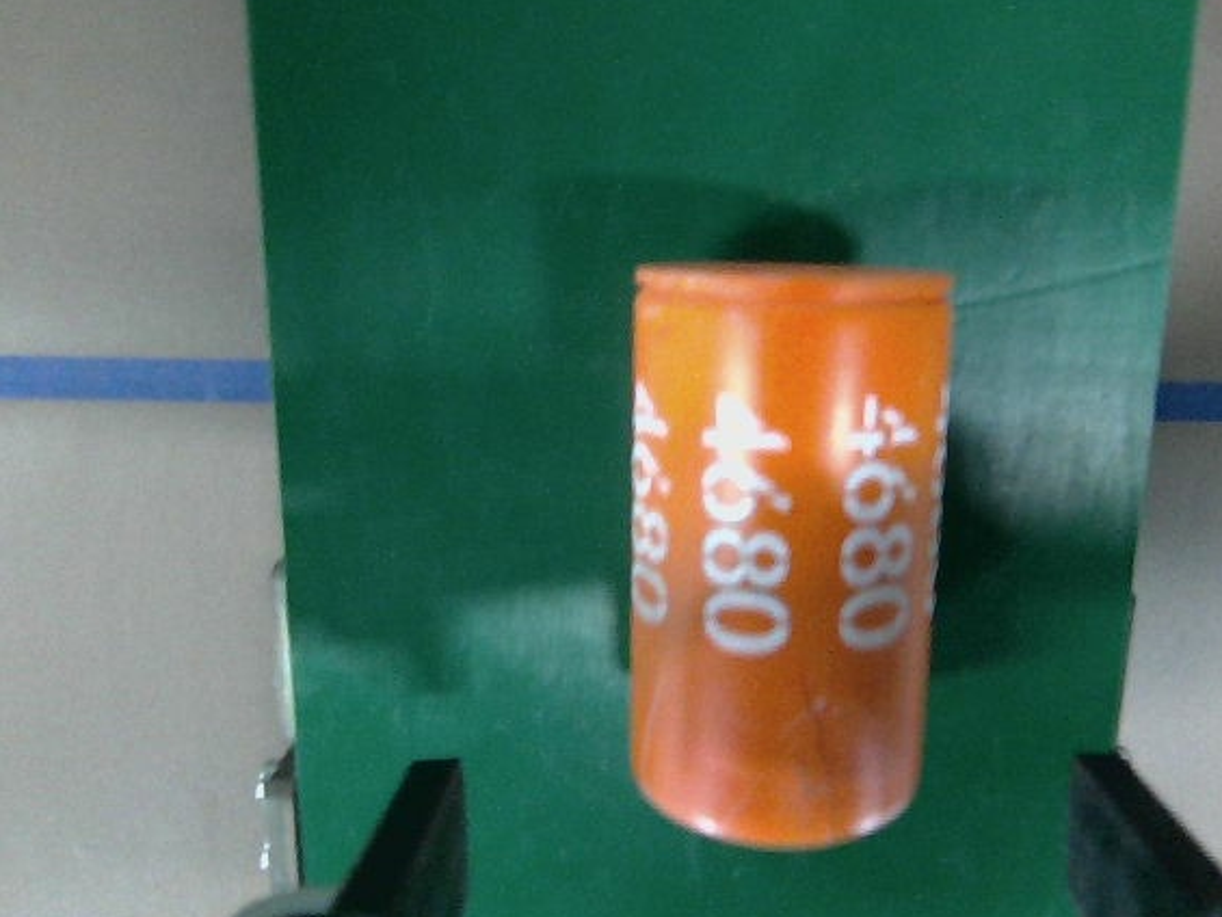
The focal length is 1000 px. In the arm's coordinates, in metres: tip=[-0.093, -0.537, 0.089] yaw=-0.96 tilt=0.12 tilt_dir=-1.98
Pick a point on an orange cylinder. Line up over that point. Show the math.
Orange cylinder: pixel (790, 381)
Where the gripper would land: (770, 772)
Gap right in the picture ≈ 0.000 m
Gap up in the picture ≈ 0.067 m
Picture right, in the arm's axes = (cos(yaw), sin(yaw)) = (cos(-0.96), sin(-0.96)) = (0.574, -0.819)
Picture up, in the arm's axes = (-sin(yaw), cos(yaw)) = (0.819, 0.574)
Move = gap right · picture right + gap up · picture up = 0.000 · (0.574, -0.819) + 0.067 · (0.819, 0.574) = (0.055, 0.038) m
Goal = tip + move = (-0.093, -0.537) + (0.055, 0.038) = (-0.038, -0.499) m
Length of the move = √(0.055² + 0.038²) = 0.067 m
Lined up already (within 0.02 m)? 0.067 ≥ 0.02, so no
